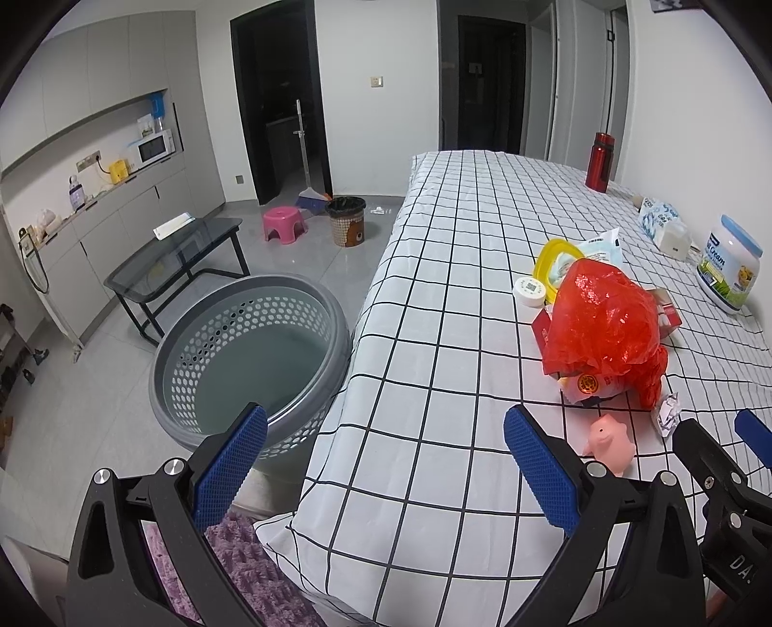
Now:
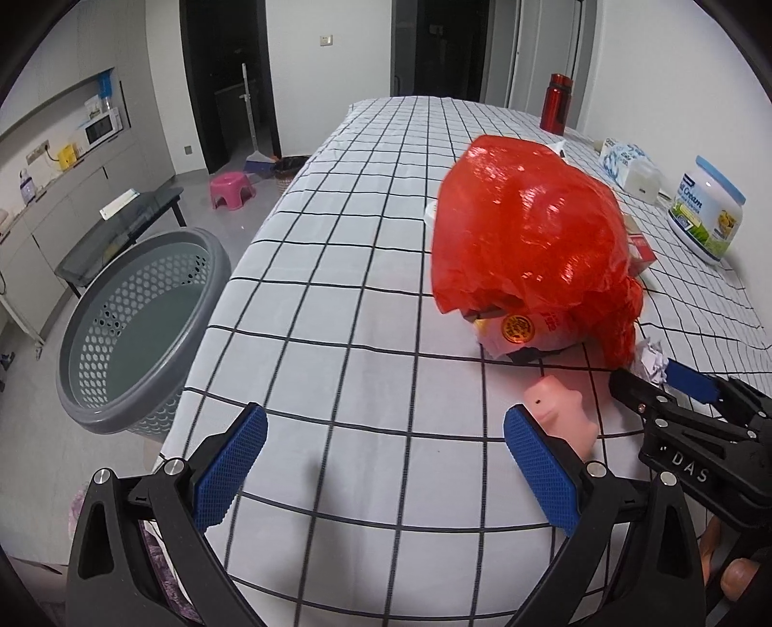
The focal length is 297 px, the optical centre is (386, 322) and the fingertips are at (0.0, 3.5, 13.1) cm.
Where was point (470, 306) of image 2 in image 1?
[564, 370]
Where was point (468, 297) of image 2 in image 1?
[564, 366]
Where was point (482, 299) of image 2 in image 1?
[571, 366]
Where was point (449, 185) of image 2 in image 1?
[561, 299]
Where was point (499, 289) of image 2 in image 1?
[585, 362]
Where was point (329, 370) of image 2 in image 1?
[465, 412]
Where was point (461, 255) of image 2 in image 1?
[567, 343]
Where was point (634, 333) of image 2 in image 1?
[660, 384]
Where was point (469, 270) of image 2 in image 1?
[571, 351]
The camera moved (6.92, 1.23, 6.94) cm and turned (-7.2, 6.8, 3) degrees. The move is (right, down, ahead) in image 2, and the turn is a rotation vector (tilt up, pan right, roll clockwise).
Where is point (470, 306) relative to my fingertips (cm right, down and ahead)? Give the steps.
Same point in image 1: (564, 370)
Lens distortion: too large to triangulate
Depth by eye ≈ 13.5 cm
Right of the camera = (x - centre x) × depth / focal length = (470 - 386) × 13.5 / 297 = 3.8 cm
Down from the camera = (y - centre y) × depth / focal length = (306 - 322) × 13.5 / 297 = -0.7 cm
Offset = (right, down, depth) - fingertips = (3.8, -0.7, 13.5) - (0.0, 3.5, 13.1) = (3.8, -4.2, 0.4) cm
Would the fingertips close on that exact spot? no
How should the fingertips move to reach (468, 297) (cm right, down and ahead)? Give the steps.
Same point in image 1: (564, 366)
Lens distortion: too large to triangulate
Depth by eye ≈ 12.8 cm
Right of the camera = (x - centre x) × depth / focal length = (468 - 386) × 12.8 / 297 = 3.5 cm
Down from the camera = (y - centre y) × depth / focal length = (297 - 322) × 12.8 / 297 = -1.1 cm
Offset = (right, down, depth) - fingertips = (3.5, -1.1, 12.8) - (0.0, 3.5, 13.1) = (3.5, -4.6, -0.3) cm
Would the fingertips close on that exact spot? no
